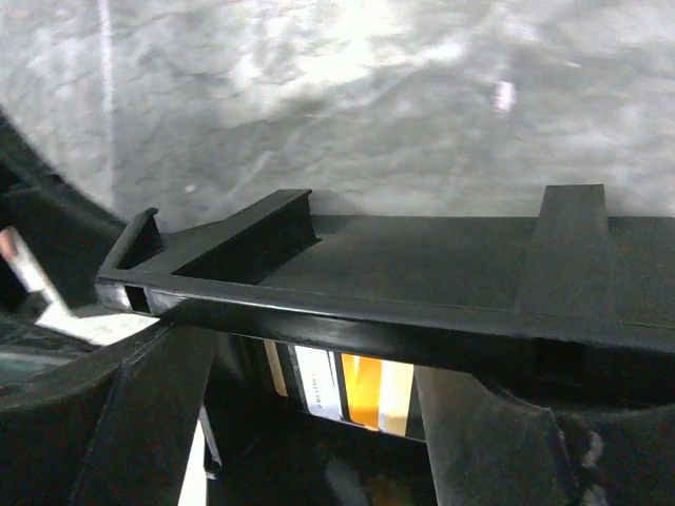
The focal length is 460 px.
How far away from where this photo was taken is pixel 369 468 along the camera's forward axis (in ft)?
0.550

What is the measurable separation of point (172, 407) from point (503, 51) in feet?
0.407

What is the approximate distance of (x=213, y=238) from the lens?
0.136m

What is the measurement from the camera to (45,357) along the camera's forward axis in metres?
0.130

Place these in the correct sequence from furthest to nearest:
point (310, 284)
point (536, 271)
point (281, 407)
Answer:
point (281, 407) > point (310, 284) > point (536, 271)

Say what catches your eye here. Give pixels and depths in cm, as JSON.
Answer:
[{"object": "card holder", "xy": [464, 265], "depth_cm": 11.6}]

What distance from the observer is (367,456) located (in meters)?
0.172

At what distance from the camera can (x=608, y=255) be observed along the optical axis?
9.2 cm

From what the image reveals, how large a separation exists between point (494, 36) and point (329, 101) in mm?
53

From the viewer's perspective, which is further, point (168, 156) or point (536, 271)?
point (168, 156)

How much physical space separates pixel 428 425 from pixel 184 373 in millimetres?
65

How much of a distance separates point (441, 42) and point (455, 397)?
0.095m

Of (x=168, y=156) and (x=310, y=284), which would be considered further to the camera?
(x=168, y=156)

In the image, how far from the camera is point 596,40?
113mm

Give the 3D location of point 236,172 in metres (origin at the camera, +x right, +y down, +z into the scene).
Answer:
(-0.040, -0.032, 0.180)

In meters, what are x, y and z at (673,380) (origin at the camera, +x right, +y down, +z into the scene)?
(0.048, 0.018, 0.066)

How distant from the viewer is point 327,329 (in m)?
0.092

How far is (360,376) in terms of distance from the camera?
166 millimetres
